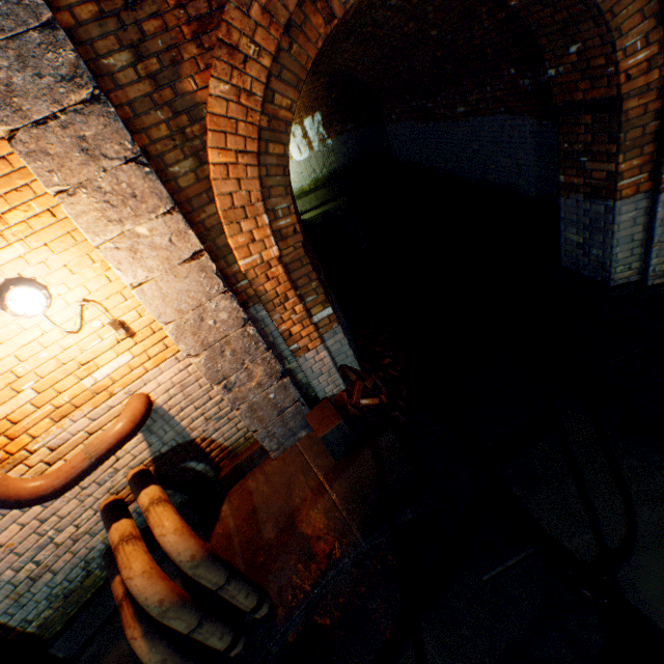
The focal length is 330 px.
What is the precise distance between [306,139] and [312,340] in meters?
15.6

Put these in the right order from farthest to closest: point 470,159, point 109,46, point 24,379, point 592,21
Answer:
1. point 470,159
2. point 592,21
3. point 24,379
4. point 109,46

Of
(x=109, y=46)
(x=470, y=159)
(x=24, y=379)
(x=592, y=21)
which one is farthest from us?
(x=470, y=159)

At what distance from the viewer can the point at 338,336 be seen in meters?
3.98

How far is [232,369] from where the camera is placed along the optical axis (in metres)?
3.31

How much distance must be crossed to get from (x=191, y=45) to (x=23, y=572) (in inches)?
174

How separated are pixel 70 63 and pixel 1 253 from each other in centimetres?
135

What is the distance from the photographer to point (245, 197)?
9.35ft

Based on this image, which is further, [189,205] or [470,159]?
[470,159]

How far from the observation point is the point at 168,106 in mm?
2533

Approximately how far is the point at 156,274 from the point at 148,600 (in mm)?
2400

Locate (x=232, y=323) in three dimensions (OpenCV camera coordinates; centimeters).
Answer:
(-94, -8, 315)

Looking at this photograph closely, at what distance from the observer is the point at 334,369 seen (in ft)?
13.0

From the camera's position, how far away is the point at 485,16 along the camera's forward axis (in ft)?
15.7

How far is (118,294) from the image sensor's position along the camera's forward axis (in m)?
2.79

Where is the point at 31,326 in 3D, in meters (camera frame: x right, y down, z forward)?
(-2.30, -0.04, 2.54)

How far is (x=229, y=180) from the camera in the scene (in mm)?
2746

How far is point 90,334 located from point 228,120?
6.78 feet

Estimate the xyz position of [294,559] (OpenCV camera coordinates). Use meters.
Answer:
(-0.37, 2.24, 3.26)

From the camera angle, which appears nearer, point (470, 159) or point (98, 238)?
point (98, 238)

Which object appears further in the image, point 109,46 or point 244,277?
point 244,277

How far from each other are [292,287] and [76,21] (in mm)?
2354

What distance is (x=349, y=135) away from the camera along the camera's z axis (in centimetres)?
1625
